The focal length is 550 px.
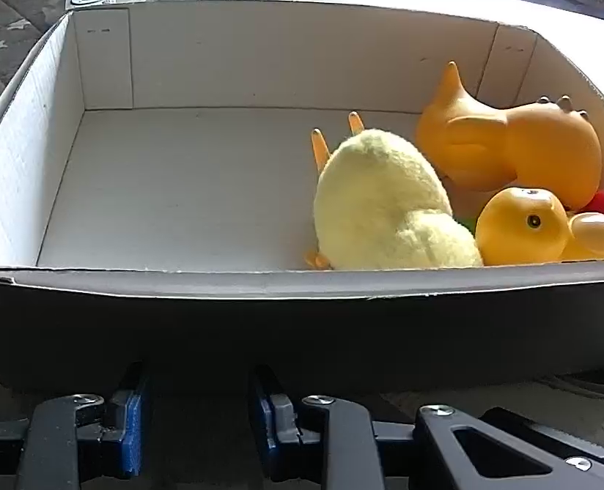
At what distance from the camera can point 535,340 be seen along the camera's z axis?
17.7cm

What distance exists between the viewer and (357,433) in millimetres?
91

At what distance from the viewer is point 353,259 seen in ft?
0.625

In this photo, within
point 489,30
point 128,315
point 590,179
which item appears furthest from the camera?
point 489,30

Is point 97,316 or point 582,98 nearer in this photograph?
point 97,316

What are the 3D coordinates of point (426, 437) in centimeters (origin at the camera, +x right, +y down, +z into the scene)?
(2.3, 3.3, 8.9)

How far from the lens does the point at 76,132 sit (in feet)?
0.917

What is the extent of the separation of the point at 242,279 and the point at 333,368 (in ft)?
0.169

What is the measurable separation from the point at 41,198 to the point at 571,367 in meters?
0.237

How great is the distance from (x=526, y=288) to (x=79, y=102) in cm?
24.9

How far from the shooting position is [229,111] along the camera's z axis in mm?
309

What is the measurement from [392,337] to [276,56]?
7.50 inches

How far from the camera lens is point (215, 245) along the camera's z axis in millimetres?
236

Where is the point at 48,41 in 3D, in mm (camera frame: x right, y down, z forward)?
(-115, -97, 223)

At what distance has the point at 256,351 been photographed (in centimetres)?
16.0

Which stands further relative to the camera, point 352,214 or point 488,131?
point 488,131

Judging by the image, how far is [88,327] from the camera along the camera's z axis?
0.473ft
